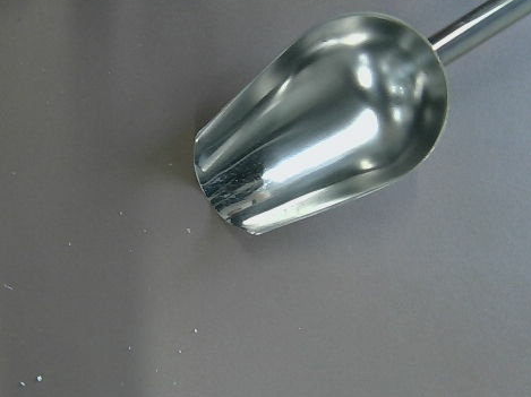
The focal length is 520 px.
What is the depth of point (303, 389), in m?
0.33
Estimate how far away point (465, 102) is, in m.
0.33
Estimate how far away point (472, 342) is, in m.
0.32
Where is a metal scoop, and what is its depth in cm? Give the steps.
Pixel: (323, 115)
Opposite edges: (357, 14), (417, 164)
Size in pixels = √((417 − 357)² + (164 − 14)²) = 162 px
Actual size ≈ 8.9 cm
Depth = focal length × actual size / size in pixels = 520 × 8.9 / 162 = 28.6 cm
